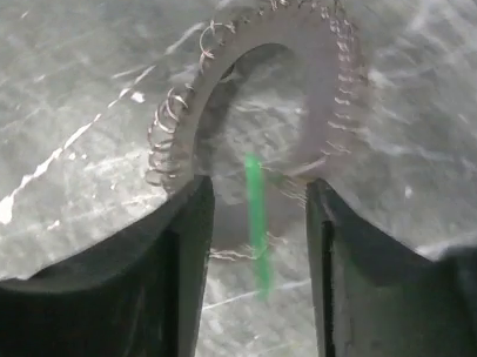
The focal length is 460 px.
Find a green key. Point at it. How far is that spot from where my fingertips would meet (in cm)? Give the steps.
Where the fingertips would meet: pixel (268, 181), depth: about 14.9 cm
Green key: pixel (259, 240), depth: about 27.9 cm
Forward = object depth - fingertip depth = 27.9 - 14.9 = 13.0 cm
Right of the fingertips: about -0.8 cm
Down from the fingertips: about 5.0 cm
Distance = sqrt(forward^2 + right^2 + down^2) = sqrt(13.0^2 + (-0.8)^2 + 5.0^2) = 14.0 cm
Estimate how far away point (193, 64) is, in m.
0.293
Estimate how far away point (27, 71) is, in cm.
31.5
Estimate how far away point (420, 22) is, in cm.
26.9
